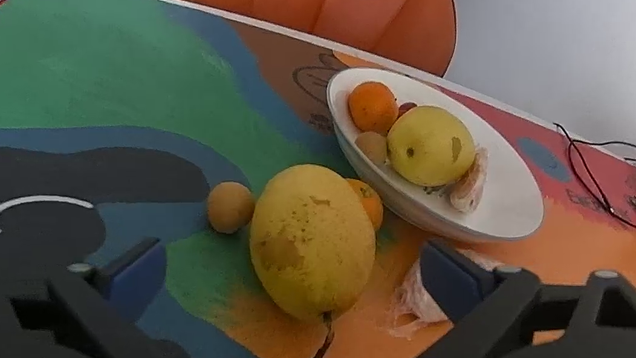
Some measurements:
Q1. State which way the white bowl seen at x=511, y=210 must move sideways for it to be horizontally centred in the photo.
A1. Left

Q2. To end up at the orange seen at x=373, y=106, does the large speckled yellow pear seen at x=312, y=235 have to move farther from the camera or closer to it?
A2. Farther

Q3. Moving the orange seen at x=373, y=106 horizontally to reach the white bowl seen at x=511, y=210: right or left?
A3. Right

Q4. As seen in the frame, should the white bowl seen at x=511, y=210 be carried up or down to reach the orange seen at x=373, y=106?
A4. Up

